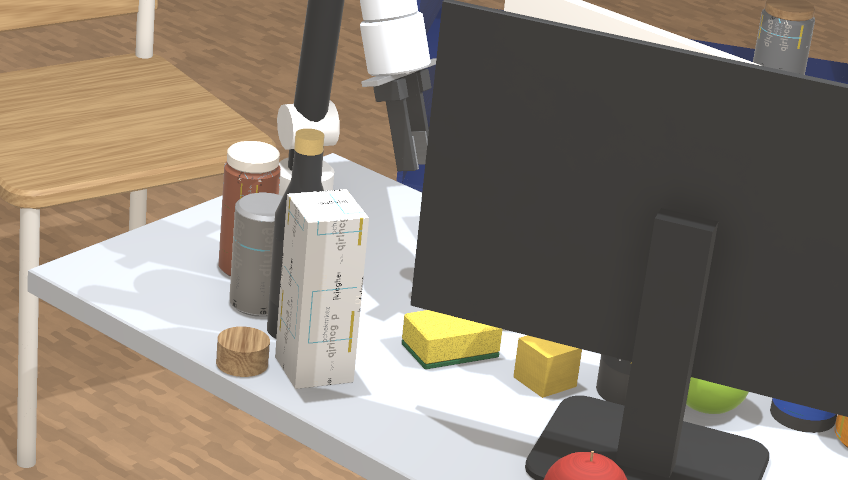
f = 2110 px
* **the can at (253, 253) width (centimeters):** 4
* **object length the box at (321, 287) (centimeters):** 20
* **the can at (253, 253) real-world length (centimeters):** 13
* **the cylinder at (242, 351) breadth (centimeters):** 5
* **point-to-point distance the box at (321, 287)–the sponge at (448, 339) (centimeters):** 17
